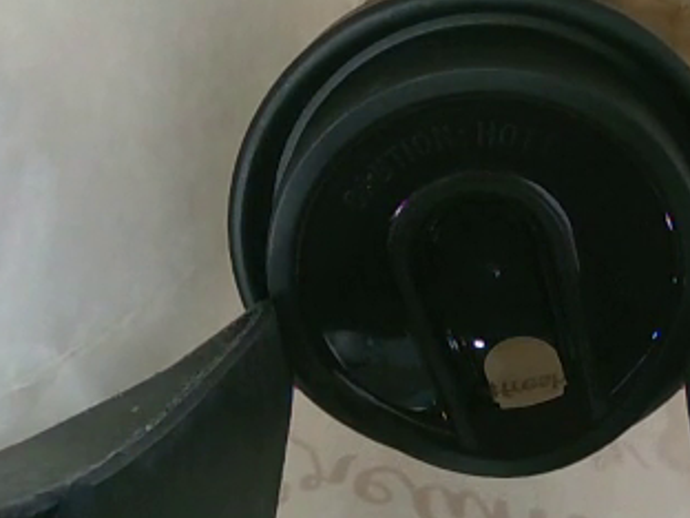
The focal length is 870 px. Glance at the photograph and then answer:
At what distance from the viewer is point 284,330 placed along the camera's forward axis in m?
0.143

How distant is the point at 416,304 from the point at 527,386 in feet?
0.076

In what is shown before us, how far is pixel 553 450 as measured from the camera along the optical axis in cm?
14.0

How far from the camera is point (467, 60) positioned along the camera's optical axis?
0.405 feet

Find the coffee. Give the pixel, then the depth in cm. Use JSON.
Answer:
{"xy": [489, 235], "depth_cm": 13.3}

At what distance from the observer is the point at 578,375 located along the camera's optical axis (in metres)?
0.135

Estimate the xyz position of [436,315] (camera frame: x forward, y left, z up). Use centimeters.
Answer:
(13.9, -1.5, -0.9)

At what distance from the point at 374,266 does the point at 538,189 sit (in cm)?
2.9

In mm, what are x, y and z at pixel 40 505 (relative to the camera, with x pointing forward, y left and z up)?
(71, 22, -19)

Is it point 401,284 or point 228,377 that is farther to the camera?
point 401,284

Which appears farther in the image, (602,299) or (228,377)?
(602,299)

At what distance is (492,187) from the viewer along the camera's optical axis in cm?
12.7

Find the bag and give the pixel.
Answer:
[27, 102]

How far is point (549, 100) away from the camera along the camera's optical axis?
12.2cm

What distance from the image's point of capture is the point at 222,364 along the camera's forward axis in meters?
0.115

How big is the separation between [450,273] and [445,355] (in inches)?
0.52

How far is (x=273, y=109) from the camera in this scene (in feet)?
0.450

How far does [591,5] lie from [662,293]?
4.6 centimetres
